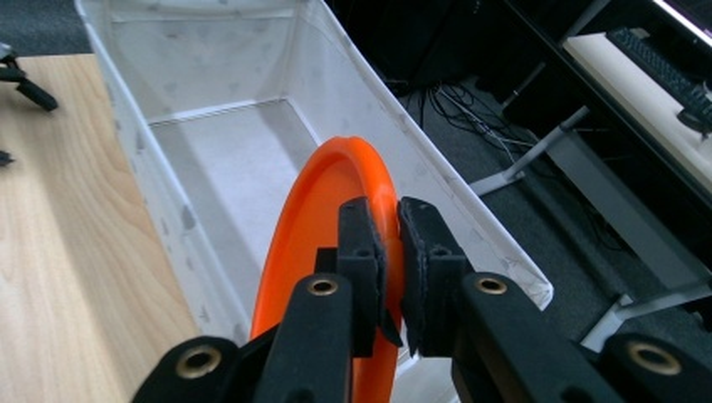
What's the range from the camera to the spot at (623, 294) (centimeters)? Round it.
It's about 165 cm away.

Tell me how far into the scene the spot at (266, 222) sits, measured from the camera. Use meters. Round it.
That's 0.50 m.

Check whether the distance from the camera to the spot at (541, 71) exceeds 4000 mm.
No

